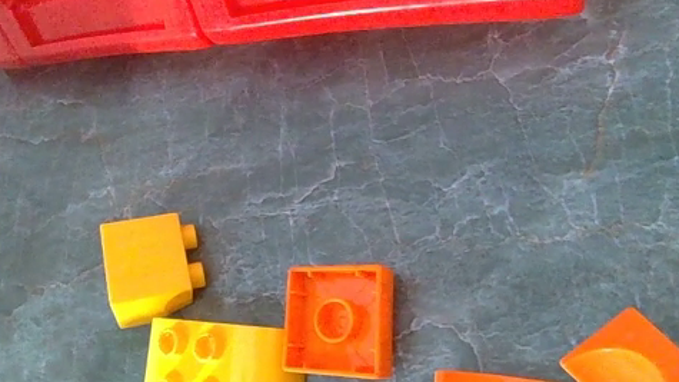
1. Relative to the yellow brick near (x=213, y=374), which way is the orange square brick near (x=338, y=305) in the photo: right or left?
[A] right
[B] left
[A] right
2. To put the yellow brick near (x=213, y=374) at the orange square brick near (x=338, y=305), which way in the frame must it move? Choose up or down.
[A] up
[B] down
[A] up
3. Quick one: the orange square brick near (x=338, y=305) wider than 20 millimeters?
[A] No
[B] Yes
[B] Yes
